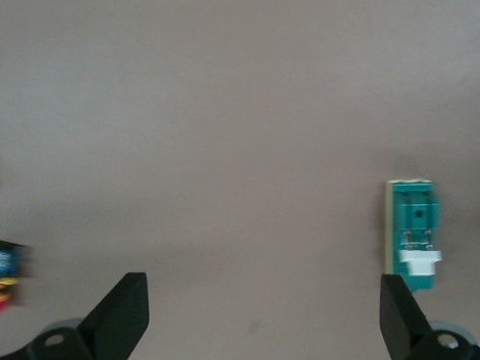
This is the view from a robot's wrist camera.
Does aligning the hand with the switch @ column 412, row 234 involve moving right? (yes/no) yes
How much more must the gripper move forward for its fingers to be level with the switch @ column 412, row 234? around 0.243m
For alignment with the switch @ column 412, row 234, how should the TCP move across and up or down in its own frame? 0.139m right, 0.050m down
